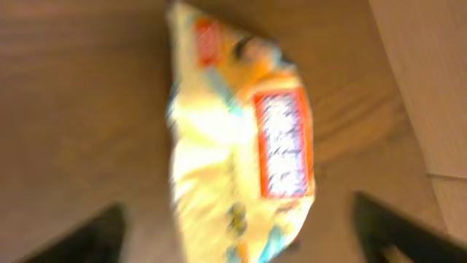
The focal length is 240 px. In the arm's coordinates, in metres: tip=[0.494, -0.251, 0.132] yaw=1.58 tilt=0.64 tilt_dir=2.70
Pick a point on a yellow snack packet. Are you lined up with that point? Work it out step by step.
Yellow snack packet: at (230, 158)
Where the gripper would land if it went straight down: (186, 186)
Gap right in the image: about 0.032 m
Gap up in the image: about 0.026 m
Image right, in the arm's axes = (cos(yaw), sin(yaw)) = (cos(1.58), sin(1.58)) = (-0.009, 1.000)
Image up, in the arm's axes = (-sin(yaw), cos(yaw)) = (-1.000, -0.009)
Move = gap right * image right + gap up * image up = 0.032 * (-0.009, 1.000) + 0.026 * (-1.000, -0.009) = (-0.026, 0.032) m
Goal = tip + move = (0.494, -0.251) + (-0.026, 0.032) = (0.468, -0.219) m
Distance to move = sqrt((-0.026)^2 + 0.032^2) = 0.041 m
Lined up (within 0.02 m)? 0.041 >= 0.02, so no
